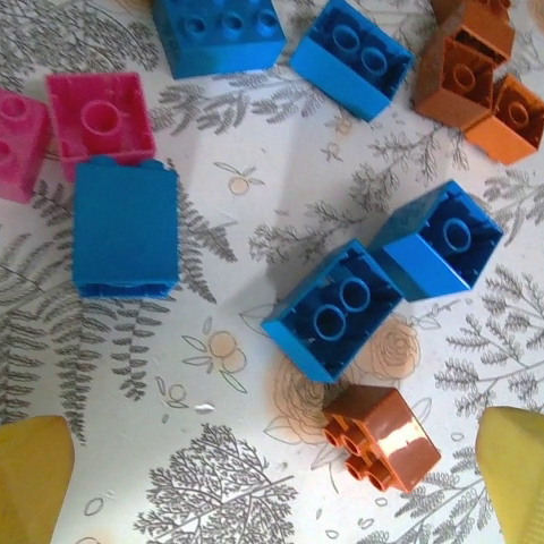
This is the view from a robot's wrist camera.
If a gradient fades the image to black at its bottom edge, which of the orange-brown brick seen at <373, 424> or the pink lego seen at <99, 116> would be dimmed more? the orange-brown brick
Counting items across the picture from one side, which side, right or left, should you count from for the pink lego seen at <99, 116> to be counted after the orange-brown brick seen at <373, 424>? right
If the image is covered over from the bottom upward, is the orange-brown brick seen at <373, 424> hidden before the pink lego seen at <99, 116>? yes
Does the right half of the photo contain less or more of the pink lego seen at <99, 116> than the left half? less
